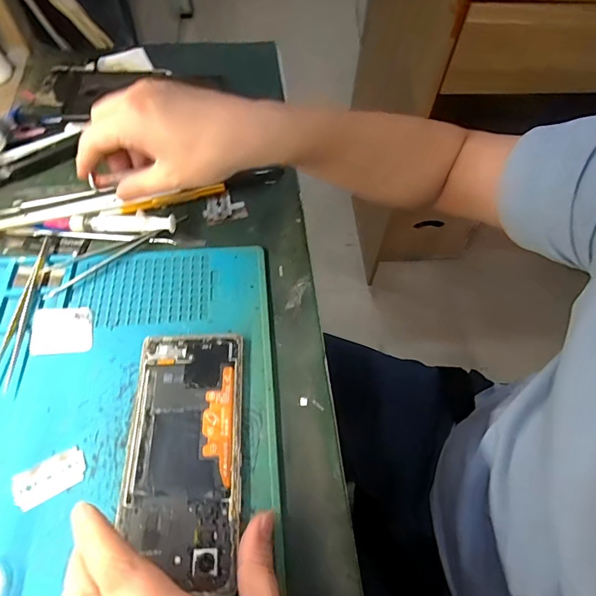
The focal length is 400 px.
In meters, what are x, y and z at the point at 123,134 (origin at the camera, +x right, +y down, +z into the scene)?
(-0.120, -0.112, 0.275)

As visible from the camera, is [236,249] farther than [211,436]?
Yes

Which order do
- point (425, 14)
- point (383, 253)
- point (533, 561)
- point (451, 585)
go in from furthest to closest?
point (383, 253) → point (425, 14) → point (451, 585) → point (533, 561)

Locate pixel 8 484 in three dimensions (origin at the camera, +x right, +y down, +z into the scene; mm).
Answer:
(-182, 117, 253)

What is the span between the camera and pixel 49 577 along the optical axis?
0.231 meters

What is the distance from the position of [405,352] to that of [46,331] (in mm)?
994

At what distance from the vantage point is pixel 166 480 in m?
0.251

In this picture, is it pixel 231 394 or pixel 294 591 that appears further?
pixel 231 394

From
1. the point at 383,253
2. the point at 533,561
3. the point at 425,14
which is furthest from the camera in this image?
the point at 383,253

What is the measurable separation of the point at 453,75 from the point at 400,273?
2.229 feet

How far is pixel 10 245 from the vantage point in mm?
358

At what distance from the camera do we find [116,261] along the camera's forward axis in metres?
0.342

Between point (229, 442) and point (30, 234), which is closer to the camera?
point (229, 442)

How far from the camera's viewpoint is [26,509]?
0.247 metres

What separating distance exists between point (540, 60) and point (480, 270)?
0.701m

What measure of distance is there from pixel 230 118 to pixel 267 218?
0.357 ft

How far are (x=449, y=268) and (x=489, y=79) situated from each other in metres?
0.670

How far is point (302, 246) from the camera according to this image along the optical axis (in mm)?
357

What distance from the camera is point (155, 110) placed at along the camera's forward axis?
0.270 meters

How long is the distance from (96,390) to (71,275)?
104 mm

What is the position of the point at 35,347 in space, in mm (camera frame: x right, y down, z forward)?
(-194, 37, 298)

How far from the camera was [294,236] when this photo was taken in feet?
1.192

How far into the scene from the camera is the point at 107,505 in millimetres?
250
